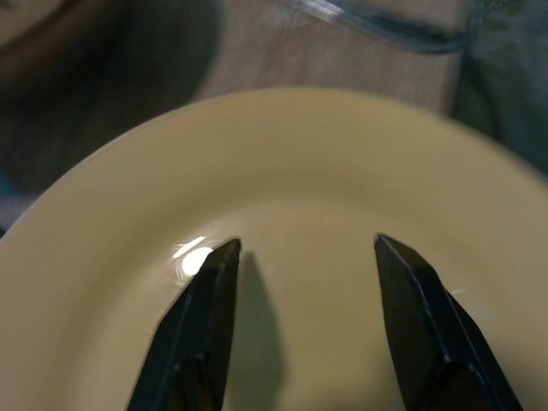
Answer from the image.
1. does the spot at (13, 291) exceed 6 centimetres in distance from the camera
yes
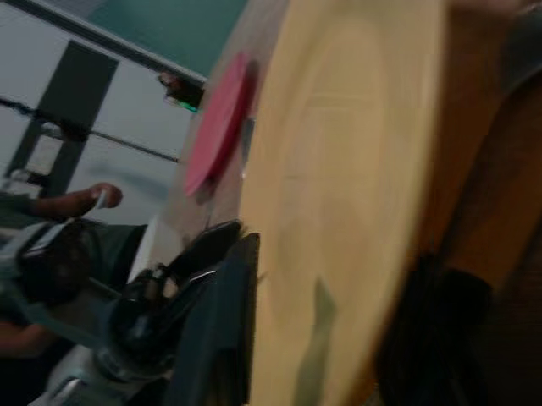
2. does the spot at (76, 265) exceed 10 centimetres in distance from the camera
yes
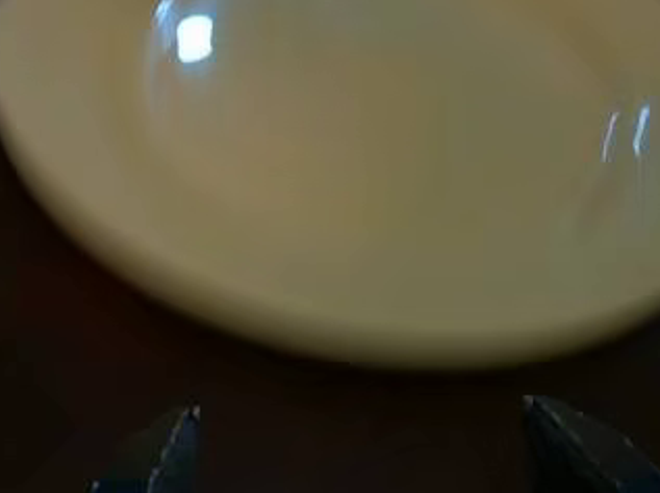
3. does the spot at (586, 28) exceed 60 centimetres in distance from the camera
no
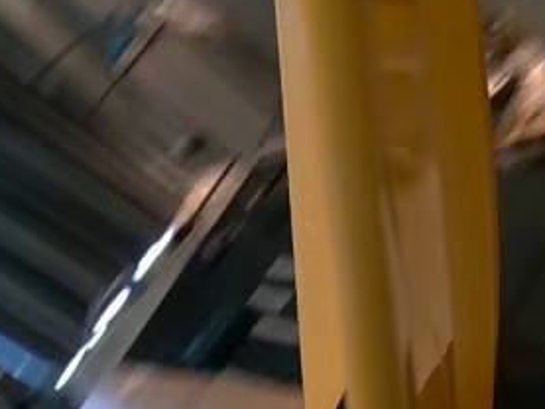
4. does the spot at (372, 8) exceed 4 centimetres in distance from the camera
yes
